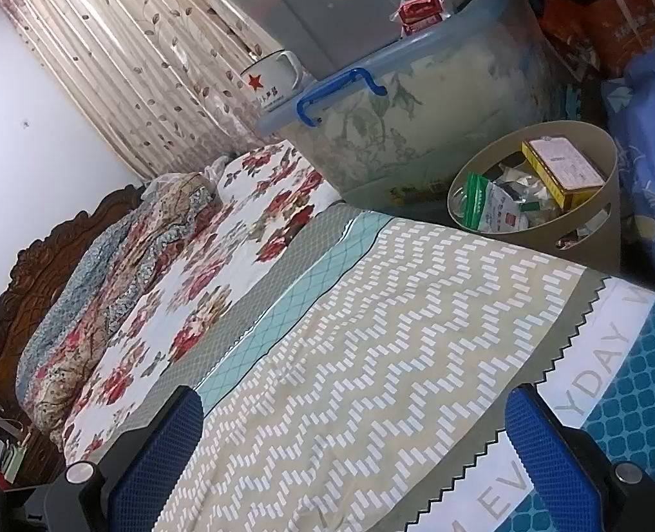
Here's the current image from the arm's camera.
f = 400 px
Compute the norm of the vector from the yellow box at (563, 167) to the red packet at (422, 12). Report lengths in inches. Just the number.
10.5
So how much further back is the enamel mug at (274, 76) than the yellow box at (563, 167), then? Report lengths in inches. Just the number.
10.7
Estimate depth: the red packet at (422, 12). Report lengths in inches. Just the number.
16.8
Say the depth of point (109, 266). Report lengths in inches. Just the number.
76.0
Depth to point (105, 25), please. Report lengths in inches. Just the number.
58.7
